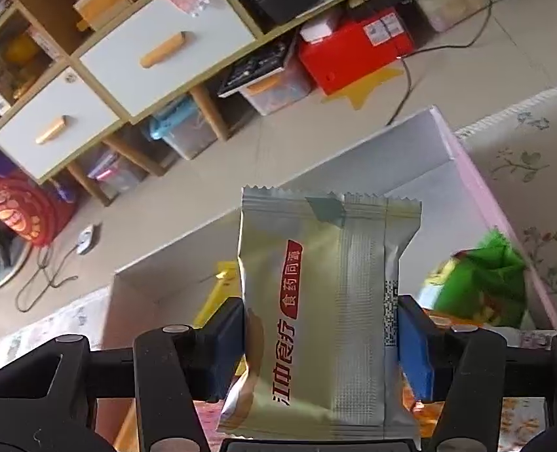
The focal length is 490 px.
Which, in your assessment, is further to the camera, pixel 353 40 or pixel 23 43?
pixel 23 43

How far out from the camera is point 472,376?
0.248 ft

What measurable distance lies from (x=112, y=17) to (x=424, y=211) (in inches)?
35.08

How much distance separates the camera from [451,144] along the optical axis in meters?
0.26

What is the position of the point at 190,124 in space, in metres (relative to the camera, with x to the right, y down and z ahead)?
(-0.218, -0.246, 1.169)

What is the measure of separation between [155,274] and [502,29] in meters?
0.83

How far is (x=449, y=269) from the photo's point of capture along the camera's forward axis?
0.594 feet

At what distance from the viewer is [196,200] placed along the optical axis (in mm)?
1108

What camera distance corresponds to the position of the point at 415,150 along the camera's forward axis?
0.28m

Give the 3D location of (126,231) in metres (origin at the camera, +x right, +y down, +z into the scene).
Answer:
(-0.390, 0.018, 1.218)

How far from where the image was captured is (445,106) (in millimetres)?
806

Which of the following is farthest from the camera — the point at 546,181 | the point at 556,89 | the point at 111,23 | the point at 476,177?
the point at 111,23

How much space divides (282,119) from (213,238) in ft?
2.68

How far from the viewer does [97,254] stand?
1.23 metres

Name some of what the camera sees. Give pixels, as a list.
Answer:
- gold packet (326,314)

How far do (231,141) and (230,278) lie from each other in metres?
0.91

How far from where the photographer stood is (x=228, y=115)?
46.65 inches

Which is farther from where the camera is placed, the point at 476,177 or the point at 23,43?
the point at 23,43
